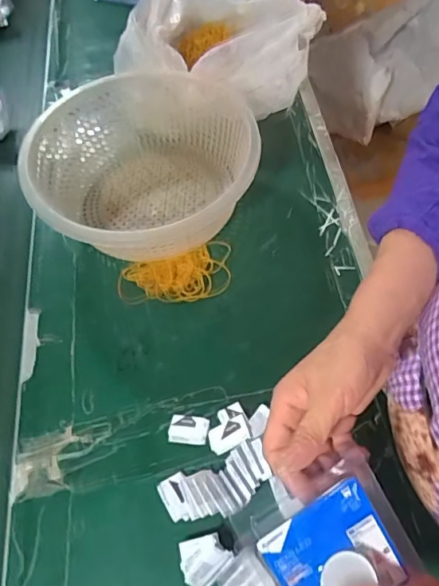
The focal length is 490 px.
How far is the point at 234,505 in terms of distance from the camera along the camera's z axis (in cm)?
46.5

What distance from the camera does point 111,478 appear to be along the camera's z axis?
505mm

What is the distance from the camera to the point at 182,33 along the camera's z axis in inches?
30.56

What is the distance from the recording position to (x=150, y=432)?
522mm

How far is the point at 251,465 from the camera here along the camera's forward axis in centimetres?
47.8

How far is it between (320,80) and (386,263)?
1.240m

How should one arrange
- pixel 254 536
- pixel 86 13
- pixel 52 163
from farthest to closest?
pixel 86 13 > pixel 52 163 > pixel 254 536

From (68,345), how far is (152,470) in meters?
0.174

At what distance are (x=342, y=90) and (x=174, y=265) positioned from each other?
1128 millimetres

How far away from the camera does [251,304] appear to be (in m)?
0.578

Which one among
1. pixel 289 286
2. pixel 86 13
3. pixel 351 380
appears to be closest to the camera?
pixel 351 380

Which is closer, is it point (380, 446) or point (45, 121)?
point (380, 446)

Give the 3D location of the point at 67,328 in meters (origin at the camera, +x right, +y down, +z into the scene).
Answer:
(-0.173, 0.039, 0.589)

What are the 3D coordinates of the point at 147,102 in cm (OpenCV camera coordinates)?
(-9.7, -26.4, 66.3)

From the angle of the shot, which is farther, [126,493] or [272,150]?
[272,150]

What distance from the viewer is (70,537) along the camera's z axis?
485 millimetres

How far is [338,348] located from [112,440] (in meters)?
0.287

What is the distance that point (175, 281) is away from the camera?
1.913ft

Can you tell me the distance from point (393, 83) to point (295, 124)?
0.899 metres

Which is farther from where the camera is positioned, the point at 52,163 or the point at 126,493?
the point at 52,163

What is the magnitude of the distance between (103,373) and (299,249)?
0.276 meters

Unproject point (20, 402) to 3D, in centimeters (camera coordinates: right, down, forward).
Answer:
(-21.2, 11.5, 56.1)

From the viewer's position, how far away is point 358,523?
322 millimetres
